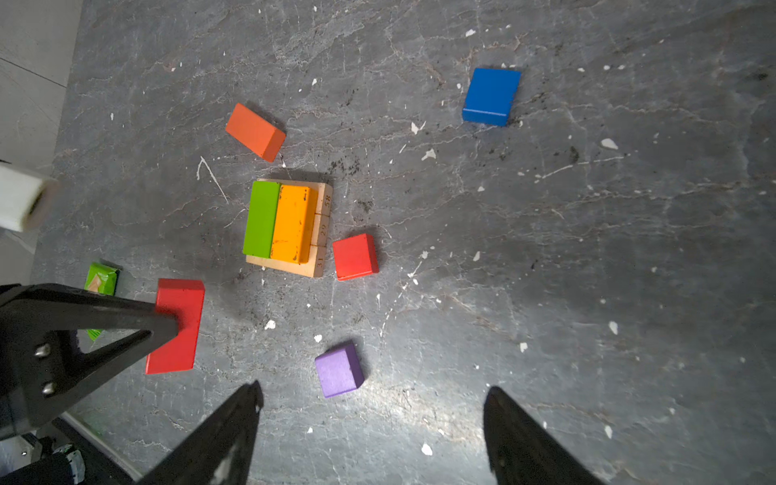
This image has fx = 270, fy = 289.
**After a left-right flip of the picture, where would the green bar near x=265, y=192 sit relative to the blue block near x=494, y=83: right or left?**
Right

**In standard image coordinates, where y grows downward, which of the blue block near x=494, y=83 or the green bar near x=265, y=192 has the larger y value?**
The green bar

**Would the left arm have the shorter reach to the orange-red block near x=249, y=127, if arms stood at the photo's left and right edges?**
Yes

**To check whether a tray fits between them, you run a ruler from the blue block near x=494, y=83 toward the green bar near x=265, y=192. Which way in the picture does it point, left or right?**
Left

